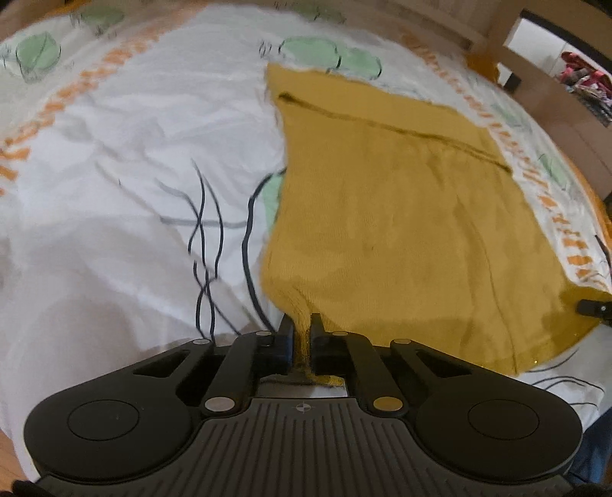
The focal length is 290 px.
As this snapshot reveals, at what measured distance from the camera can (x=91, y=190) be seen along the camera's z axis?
0.155 meters

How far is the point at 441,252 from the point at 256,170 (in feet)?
0.556

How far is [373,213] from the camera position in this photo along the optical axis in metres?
0.225

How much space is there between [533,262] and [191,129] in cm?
40.3

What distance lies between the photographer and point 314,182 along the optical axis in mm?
228

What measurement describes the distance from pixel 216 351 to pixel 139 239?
0.269ft

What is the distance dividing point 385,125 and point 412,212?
16.1cm

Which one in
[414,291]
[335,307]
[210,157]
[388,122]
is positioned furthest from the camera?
[388,122]

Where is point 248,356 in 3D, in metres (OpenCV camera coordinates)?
(-0.017, 0.032, 0.083)

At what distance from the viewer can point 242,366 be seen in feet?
0.253

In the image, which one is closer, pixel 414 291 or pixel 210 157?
pixel 414 291

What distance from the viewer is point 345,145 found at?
27.8 centimetres

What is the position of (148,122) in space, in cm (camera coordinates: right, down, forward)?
(-15.7, -13.4, 23.4)

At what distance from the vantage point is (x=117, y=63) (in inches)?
12.29

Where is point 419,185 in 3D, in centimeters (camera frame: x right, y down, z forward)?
(12.1, -7.1, 27.0)

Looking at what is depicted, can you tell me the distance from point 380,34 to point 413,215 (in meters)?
0.963

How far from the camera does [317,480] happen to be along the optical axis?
0.039 meters

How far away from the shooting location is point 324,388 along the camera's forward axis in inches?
5.20

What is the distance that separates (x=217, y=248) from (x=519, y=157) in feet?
2.061

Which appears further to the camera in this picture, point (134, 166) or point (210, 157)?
point (210, 157)

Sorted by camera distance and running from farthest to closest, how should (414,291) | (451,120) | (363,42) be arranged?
(363,42) → (451,120) → (414,291)

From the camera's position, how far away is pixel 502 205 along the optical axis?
0.976 ft

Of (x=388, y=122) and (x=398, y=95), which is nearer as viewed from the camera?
(x=388, y=122)
